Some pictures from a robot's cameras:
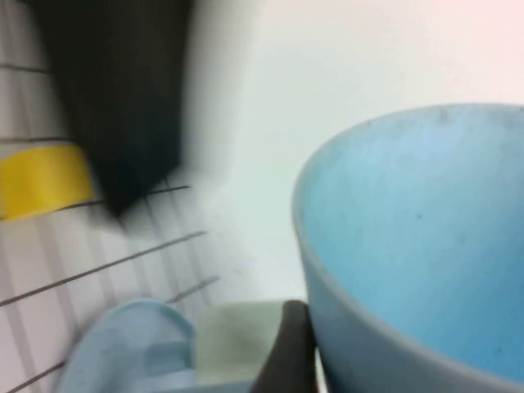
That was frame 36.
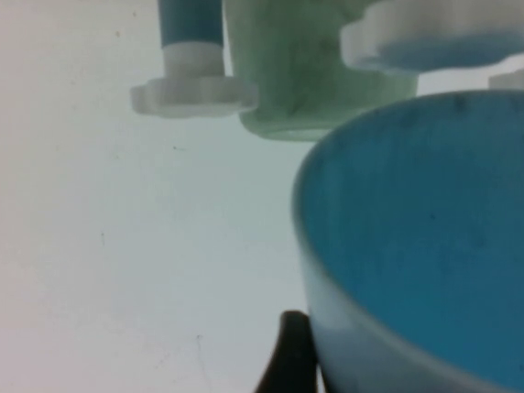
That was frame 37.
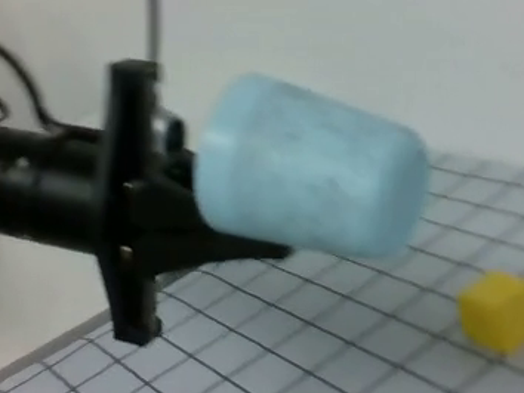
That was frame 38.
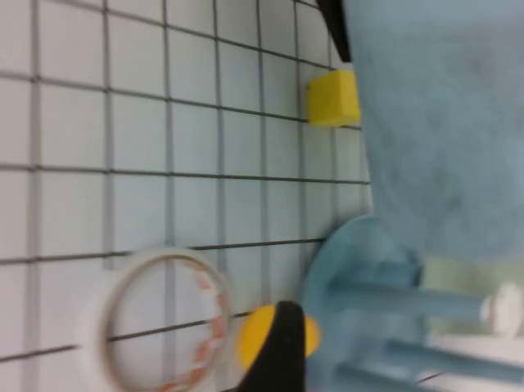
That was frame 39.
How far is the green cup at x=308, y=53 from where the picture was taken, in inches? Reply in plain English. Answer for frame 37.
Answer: Seen from the camera, the green cup at x=308, y=53 lies at a depth of 6.3 in.
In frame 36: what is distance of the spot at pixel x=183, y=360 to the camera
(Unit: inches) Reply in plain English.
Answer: As far as I can tell, the spot at pixel x=183, y=360 is 15.7 in from the camera.
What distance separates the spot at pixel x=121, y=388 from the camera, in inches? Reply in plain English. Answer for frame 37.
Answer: As far as I can tell, the spot at pixel x=121, y=388 is 11.0 in from the camera.
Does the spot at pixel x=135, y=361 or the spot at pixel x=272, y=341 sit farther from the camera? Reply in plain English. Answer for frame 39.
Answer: Of the spot at pixel x=135, y=361 and the spot at pixel x=272, y=341, the more remote from the camera is the spot at pixel x=135, y=361.
